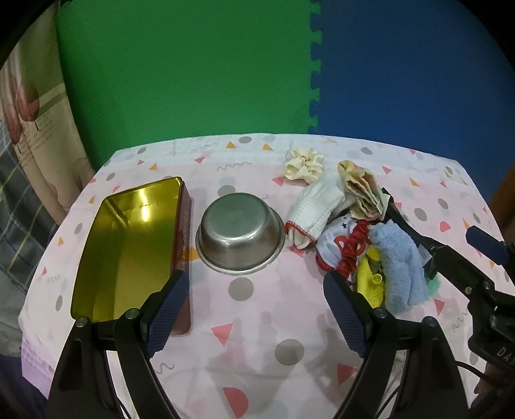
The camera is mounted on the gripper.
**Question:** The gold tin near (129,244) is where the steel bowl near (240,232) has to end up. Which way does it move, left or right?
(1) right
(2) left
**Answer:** (2) left

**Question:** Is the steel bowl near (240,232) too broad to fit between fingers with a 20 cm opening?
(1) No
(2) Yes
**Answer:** (1) No

